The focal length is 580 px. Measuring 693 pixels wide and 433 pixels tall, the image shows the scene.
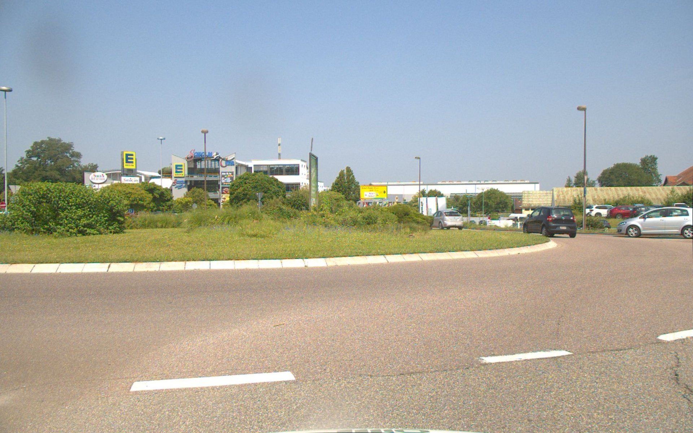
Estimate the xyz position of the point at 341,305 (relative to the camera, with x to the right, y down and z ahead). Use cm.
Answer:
(-15, 125, 825)

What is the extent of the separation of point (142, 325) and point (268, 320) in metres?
1.55

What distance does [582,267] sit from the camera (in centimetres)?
1316

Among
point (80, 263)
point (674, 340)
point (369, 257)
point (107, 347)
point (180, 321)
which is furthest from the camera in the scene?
point (369, 257)

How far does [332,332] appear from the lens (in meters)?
6.74

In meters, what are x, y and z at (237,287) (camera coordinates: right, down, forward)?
(-1.91, 1.19, 9.72)

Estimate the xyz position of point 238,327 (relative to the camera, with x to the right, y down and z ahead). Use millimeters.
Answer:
(-1373, 1319, 7049)

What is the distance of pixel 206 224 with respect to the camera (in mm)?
20160

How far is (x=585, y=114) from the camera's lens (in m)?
39.7

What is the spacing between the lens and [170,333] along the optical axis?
6.78 metres

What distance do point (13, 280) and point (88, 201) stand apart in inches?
370

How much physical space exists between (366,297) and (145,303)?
10.7ft

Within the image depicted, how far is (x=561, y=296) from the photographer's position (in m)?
9.35

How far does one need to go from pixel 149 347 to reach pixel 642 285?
8.63 metres

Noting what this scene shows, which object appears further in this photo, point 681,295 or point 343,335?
point 681,295

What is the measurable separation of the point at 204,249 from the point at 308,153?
38.0ft

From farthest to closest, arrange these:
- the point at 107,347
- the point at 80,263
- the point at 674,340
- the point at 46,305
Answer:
the point at 80,263 → the point at 46,305 → the point at 674,340 → the point at 107,347

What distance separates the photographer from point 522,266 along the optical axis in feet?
42.6

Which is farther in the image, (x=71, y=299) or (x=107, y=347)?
(x=71, y=299)

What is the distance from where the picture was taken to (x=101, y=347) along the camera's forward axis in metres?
6.13

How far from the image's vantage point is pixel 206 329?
686cm

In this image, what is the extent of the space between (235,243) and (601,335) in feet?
35.7
